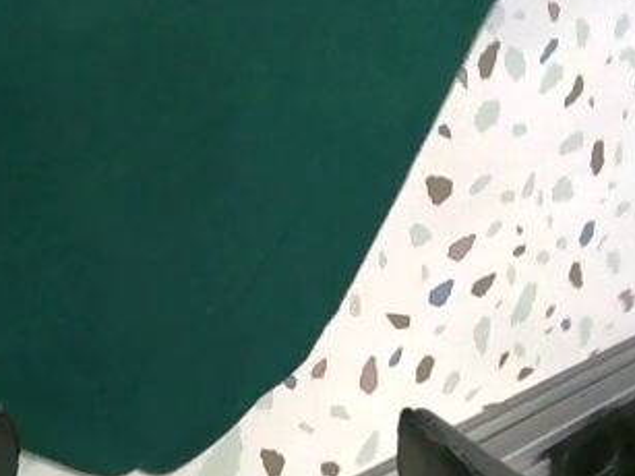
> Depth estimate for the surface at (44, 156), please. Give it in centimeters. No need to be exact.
About 23 centimeters.
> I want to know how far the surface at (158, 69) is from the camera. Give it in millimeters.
Roughly 246 millimeters from the viewpoint.
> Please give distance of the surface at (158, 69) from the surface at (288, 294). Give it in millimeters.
The distance is about 98 millimeters.
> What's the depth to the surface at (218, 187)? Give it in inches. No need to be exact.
Depth: 11 inches.
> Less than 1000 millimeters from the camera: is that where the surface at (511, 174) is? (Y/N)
Y
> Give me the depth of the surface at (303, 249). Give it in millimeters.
About 299 millimeters.
